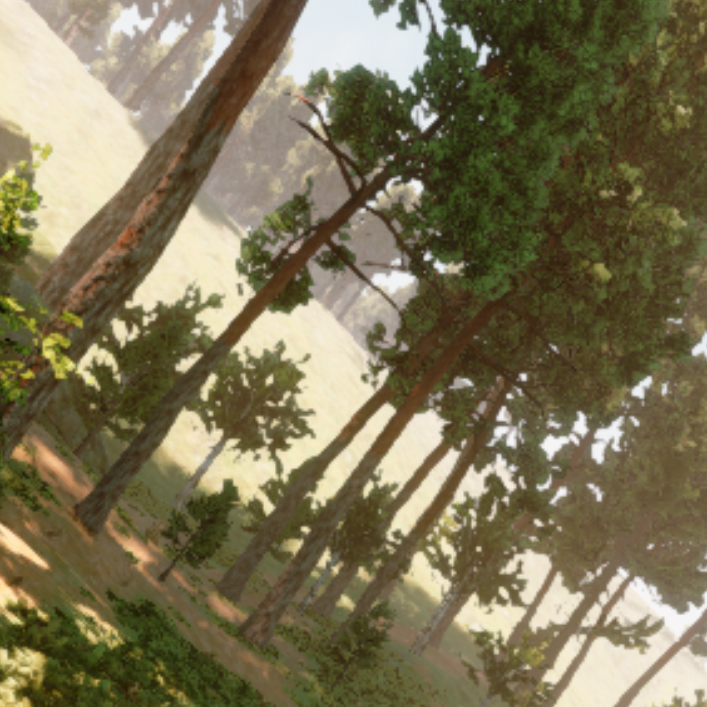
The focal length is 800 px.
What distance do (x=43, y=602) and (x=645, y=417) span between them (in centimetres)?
4307

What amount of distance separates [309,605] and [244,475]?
12549 mm

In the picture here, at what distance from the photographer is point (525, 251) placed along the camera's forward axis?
872 inches

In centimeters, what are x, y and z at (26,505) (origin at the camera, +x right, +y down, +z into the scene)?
(-738, 343, 1712)

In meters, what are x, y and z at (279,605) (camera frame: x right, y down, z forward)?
(-2.48, 8.44, 25.48)

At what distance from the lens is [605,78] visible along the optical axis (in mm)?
25407

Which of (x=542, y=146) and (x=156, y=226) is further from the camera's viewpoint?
(x=542, y=146)

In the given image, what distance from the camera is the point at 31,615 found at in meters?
12.6

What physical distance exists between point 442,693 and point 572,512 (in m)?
14.0

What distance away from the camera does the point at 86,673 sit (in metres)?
12.4

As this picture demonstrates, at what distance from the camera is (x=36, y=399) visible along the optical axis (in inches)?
613

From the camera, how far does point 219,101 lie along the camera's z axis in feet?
55.1

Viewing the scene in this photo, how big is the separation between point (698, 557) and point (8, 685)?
163 feet

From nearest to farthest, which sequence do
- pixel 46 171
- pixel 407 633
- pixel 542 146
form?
pixel 542 146
pixel 407 633
pixel 46 171

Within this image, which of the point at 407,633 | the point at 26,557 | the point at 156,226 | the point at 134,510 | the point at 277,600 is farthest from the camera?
the point at 407,633

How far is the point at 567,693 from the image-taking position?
2840 inches

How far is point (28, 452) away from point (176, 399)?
4.15 meters

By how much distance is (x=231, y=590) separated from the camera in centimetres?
2947

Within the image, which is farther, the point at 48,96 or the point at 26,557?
the point at 48,96

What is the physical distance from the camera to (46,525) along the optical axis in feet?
56.8

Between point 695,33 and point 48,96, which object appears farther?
point 48,96

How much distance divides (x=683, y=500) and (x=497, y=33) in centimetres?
3176

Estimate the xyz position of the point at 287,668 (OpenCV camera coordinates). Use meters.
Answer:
(-2.22, 10.54, 25.19)
